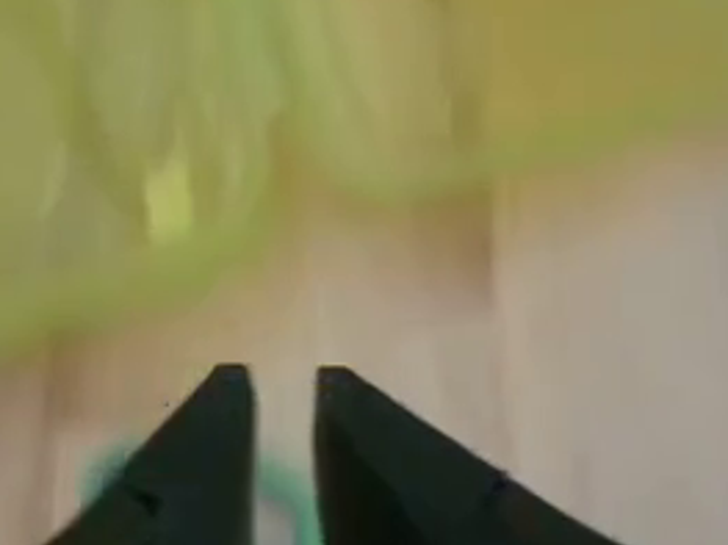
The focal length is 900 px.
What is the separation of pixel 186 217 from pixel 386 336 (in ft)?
0.253

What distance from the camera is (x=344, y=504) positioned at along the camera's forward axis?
0.303 feet

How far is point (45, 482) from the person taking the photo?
0.846 ft

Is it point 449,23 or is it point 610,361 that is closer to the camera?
point 610,361

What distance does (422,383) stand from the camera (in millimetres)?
242

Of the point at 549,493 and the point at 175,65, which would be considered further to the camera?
the point at 175,65

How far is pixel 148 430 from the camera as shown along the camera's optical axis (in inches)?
10.10

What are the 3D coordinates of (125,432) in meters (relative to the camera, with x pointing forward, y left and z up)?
(0.258, 0.070, -0.047)

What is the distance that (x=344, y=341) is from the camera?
25.2cm

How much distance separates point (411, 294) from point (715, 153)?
85mm

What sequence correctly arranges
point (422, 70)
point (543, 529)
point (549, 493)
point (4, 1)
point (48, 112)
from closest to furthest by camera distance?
point (543, 529) < point (549, 493) < point (422, 70) < point (48, 112) < point (4, 1)

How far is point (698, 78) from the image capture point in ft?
0.839

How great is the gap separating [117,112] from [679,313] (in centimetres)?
18.9

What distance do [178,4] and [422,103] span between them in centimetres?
10.5

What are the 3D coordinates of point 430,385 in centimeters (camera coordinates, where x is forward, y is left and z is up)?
(24.2, -1.6, -2.9)

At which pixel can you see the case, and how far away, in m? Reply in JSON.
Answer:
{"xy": [328, 20], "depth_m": 0.297}

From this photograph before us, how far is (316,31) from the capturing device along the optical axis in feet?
0.973

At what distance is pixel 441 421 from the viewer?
23.7 cm
